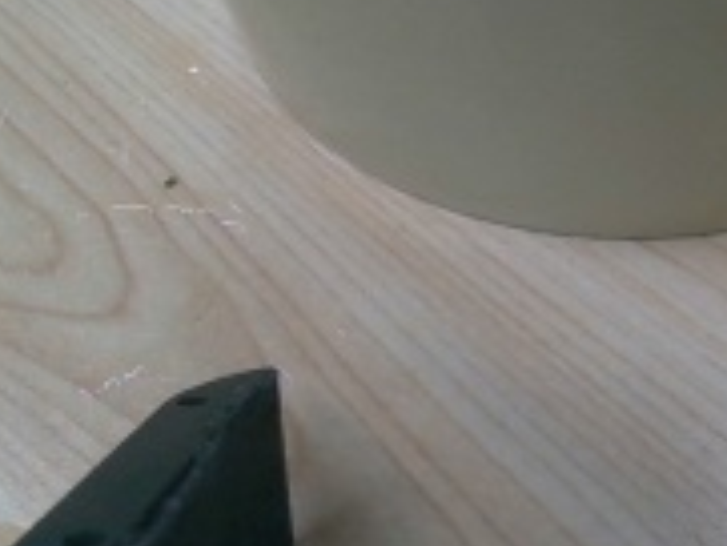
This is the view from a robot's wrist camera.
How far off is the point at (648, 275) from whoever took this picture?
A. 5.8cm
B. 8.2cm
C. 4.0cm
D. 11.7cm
D
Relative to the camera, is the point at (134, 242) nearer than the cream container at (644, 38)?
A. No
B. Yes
A
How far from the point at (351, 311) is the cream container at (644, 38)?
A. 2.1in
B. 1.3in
A
